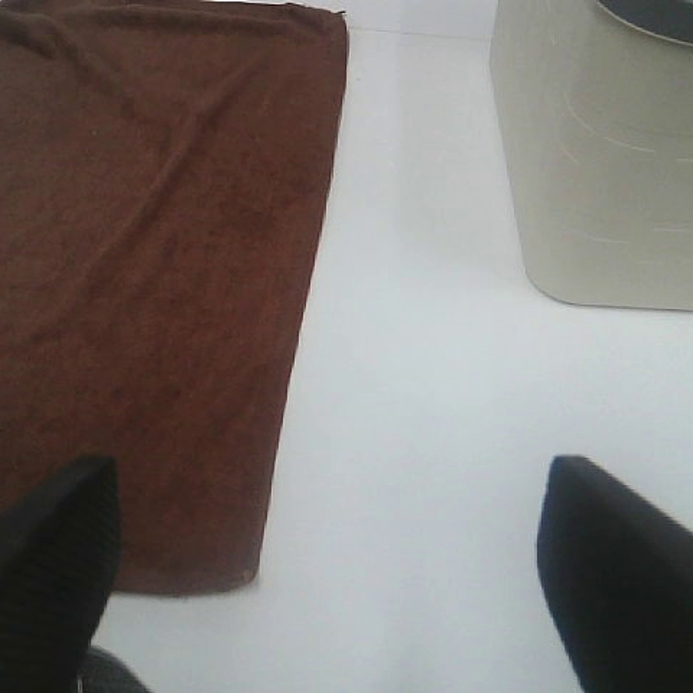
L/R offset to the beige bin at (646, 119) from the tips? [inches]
right by 6 in
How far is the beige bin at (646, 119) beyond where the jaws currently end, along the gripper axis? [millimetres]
252 mm
